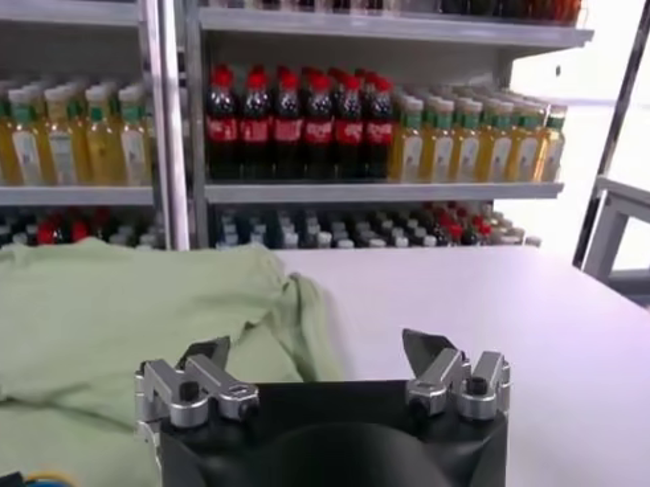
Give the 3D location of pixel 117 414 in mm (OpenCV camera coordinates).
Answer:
(-123, 101, 251)

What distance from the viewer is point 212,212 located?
1193 mm

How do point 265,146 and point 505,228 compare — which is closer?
point 265,146

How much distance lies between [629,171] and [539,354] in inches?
76.80

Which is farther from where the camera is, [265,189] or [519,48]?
[519,48]

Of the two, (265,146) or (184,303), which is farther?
(265,146)

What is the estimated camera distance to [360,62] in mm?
1270

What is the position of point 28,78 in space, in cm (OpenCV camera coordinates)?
(-76.1, -42.2, 109.1)

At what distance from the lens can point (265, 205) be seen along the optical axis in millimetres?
1238

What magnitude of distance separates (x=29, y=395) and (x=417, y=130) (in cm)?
93.4

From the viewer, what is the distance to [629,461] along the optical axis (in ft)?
0.823

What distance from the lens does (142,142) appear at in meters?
0.921

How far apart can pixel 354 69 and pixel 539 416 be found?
1166mm

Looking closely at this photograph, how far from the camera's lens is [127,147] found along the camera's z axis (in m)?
0.921

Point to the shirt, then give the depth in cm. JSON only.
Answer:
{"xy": [39, 331], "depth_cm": 32.0}

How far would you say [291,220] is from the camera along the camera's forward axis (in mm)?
1198

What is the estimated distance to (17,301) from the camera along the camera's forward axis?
0.356 meters

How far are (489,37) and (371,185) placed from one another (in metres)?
0.413
